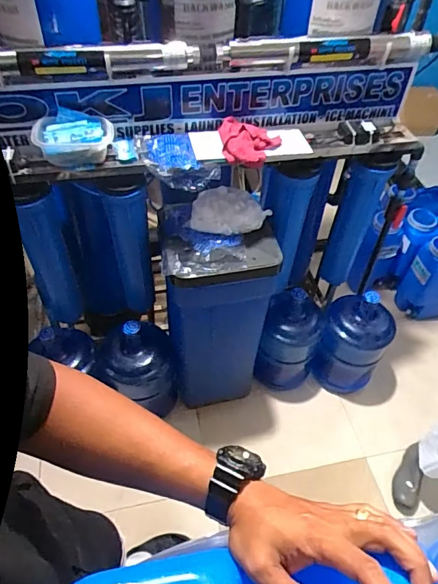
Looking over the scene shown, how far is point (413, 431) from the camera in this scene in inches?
64.24

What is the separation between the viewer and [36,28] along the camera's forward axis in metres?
0.980

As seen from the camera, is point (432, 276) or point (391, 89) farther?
point (432, 276)

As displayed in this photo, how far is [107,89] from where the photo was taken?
3.342ft

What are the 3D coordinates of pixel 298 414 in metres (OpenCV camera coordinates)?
(0.320, 0.494, 1.787)

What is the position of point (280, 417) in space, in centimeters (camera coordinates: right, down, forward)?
(25.0, 50.7, 178.7)

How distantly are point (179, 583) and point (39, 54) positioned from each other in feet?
3.211

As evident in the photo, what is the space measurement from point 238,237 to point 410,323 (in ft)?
3.879

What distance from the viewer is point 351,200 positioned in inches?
59.75

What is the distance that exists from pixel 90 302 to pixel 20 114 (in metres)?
0.738

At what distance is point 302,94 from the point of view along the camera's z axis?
1140mm

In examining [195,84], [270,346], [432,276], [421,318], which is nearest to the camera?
[195,84]

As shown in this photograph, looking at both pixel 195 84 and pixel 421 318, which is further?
pixel 421 318

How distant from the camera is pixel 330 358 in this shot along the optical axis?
5.355 ft

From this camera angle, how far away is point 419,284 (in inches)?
75.26

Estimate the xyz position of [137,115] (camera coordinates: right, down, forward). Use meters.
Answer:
(-0.200, -0.433, 1.083)

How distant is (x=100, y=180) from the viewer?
3.478 feet

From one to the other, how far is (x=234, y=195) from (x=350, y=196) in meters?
0.467

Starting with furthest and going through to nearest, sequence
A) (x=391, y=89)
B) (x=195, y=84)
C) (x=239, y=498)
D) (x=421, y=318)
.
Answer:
(x=421, y=318), (x=391, y=89), (x=195, y=84), (x=239, y=498)

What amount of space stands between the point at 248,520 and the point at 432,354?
1789 mm

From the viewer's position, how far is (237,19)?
3.204 ft

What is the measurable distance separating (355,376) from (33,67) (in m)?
1.426

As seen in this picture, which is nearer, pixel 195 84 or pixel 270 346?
pixel 195 84
